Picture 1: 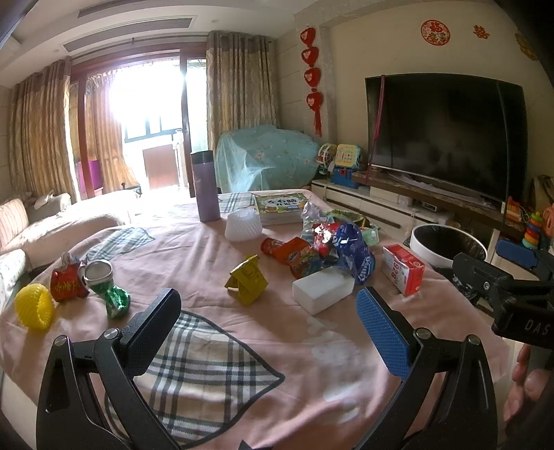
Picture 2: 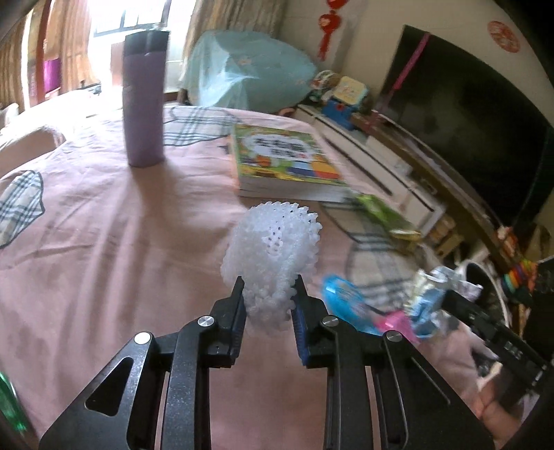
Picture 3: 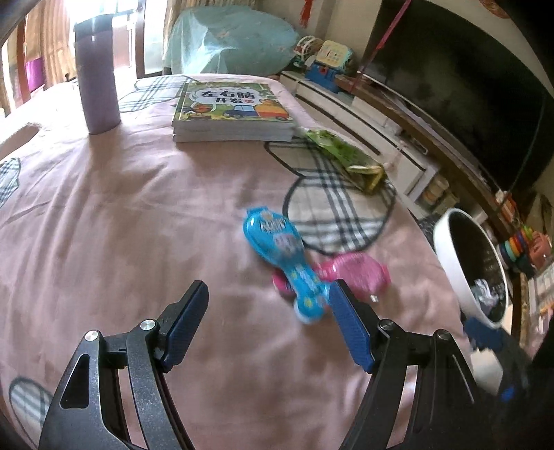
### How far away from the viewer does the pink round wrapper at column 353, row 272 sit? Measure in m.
0.162

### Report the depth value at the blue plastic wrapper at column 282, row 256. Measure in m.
0.155

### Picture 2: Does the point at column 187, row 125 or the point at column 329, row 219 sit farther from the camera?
point at column 187, row 125

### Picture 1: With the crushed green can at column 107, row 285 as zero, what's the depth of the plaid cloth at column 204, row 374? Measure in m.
-0.042

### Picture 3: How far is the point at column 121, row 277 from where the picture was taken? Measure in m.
0.134

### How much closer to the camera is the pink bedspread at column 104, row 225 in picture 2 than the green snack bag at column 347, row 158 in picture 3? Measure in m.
0.061

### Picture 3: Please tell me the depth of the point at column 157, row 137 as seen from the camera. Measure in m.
0.235

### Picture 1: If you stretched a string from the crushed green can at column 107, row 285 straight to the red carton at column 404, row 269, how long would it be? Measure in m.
0.409

